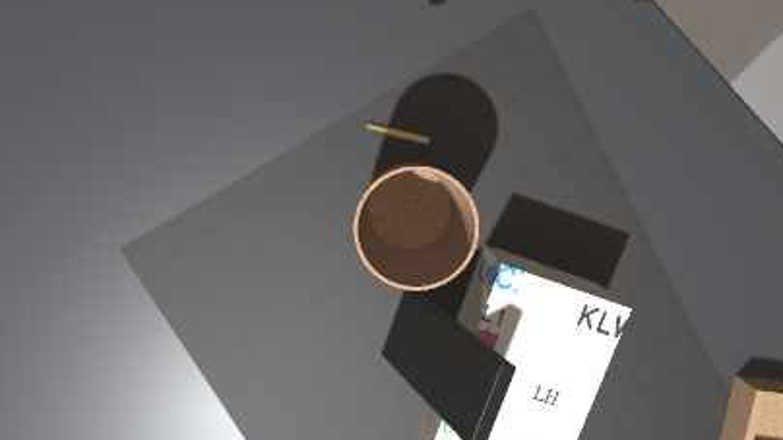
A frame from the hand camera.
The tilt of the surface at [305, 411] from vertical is 90 degrees.
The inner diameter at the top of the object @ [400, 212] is 2.1 in.
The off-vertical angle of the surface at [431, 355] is 24 degrees.
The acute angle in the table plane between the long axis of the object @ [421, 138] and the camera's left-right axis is 13 degrees.
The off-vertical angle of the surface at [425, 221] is 90 degrees.
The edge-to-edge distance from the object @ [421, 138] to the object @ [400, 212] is 0.5 in.
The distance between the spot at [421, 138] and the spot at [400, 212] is 1.7 in.
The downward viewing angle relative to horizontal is 82 degrees.
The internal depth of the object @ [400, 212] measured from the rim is 3.2 in.
